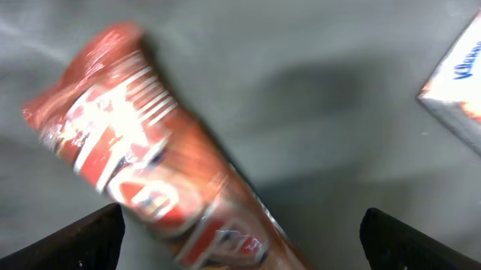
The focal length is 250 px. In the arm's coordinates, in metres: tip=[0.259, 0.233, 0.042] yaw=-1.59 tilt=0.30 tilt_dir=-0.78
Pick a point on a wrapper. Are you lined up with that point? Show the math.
Wrapper: pixel (113, 123)
Going straight down, the gripper lands at: (239, 220)
Gap right in the picture ≈ -0.044 m
Gap up in the picture ≈ 0.039 m
Picture right, in the arm's axes = (cos(yaw), sin(yaw)) = (cos(-1.59), sin(-1.59)) = (-0.019, -1.000)
Picture up, in the arm's axes = (-sin(yaw), cos(yaw)) = (1.000, -0.019)
Move = gap right × picture right + gap up × picture up = -0.044 × (-0.019, -1.000) + 0.039 × (1.000, -0.019) = (0.040, 0.043) m
New position = tip + move = (0.259, 0.233) + (0.040, 0.043) = (0.299, 0.276) m
Distance to move = √(0.040² + 0.043²) = 0.059 m
Lined up (within 0.02 m)? 0.059 ≥ 0.02, so no
